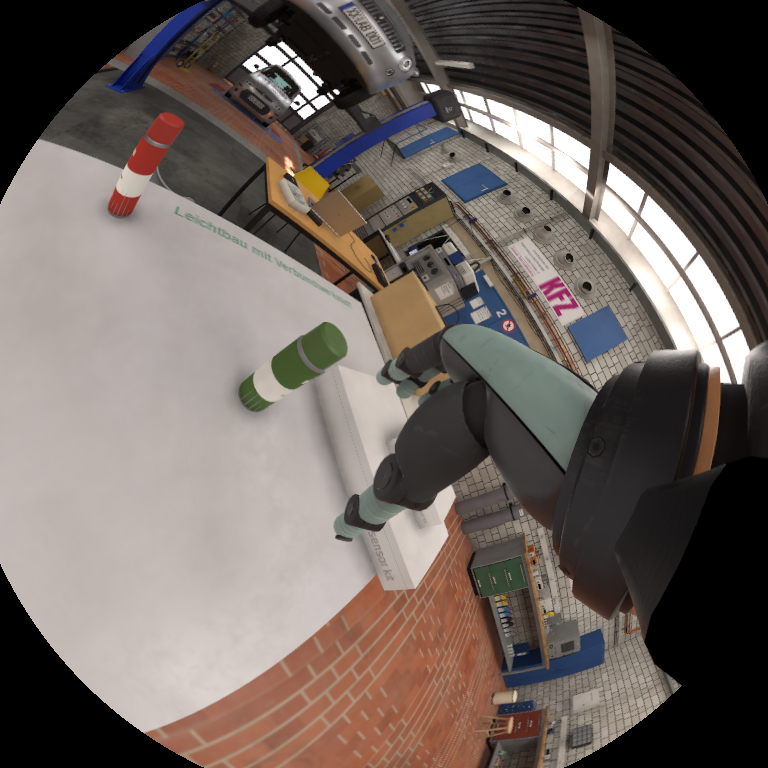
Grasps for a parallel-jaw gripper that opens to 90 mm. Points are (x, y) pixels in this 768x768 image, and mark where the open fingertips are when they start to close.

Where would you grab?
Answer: [[304, 326], [334, 371]]

